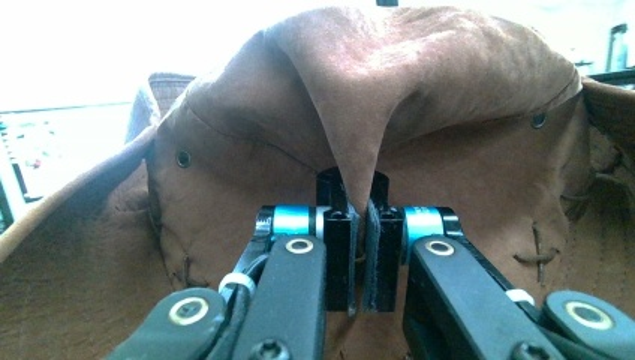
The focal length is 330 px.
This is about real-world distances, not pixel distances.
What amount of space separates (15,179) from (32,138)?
6.78 inches

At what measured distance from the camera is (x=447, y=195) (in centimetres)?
14.9

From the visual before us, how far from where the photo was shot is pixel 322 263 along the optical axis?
0.226 feet

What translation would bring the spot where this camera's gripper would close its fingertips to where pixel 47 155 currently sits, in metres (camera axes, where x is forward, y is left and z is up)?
(1.223, 1.129, 0.104)

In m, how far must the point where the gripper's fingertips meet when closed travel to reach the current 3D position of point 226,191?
0.067

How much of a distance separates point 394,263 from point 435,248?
0.61 inches

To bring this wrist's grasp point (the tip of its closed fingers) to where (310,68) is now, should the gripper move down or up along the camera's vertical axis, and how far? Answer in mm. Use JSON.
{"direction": "up", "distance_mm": 37}

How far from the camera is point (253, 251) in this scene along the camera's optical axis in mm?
78

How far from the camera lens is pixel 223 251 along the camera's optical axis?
6.04 inches

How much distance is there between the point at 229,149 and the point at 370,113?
76 millimetres

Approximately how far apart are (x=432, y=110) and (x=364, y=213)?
0.040 metres

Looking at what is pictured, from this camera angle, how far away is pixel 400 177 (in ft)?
0.464

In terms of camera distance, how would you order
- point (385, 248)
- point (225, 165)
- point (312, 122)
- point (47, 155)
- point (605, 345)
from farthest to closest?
point (47, 155), point (225, 165), point (312, 122), point (385, 248), point (605, 345)

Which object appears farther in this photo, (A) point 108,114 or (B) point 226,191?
(A) point 108,114

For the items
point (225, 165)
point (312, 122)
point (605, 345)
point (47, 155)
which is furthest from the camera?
point (47, 155)

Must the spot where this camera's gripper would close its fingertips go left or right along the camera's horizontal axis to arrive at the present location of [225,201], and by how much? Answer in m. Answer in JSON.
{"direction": "left", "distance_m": 0.054}

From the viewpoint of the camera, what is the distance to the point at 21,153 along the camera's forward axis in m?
1.284

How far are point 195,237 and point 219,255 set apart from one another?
0.049ft

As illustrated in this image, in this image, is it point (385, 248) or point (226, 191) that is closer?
point (385, 248)

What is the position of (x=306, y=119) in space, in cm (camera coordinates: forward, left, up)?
(11.3, 0.3, 2.1)

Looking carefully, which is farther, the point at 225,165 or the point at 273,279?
the point at 225,165

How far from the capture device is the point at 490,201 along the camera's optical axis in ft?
0.521

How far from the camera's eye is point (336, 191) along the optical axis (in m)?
0.100

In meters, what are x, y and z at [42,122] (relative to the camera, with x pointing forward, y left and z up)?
(1.310, 1.115, 0.230)

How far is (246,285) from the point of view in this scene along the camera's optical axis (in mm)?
67

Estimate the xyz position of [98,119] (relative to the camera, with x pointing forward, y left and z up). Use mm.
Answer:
(1432, 971, 264)

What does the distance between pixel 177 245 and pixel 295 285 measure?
0.118 metres
